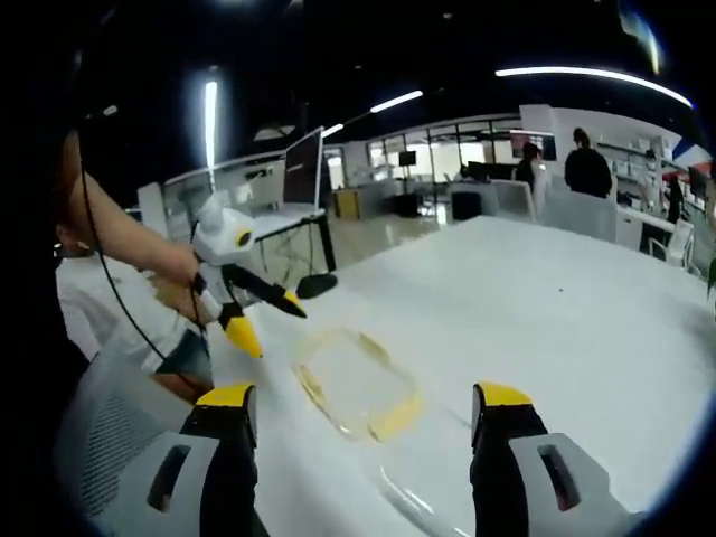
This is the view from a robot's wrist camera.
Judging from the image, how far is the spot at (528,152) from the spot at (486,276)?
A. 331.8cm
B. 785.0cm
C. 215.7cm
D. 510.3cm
C
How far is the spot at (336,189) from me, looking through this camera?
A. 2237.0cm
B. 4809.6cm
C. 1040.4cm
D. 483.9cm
D
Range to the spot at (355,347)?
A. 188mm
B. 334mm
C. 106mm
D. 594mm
B
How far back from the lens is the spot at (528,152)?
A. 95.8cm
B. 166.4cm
B
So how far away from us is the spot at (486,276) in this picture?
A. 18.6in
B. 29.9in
A
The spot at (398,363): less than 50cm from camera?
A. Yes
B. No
A
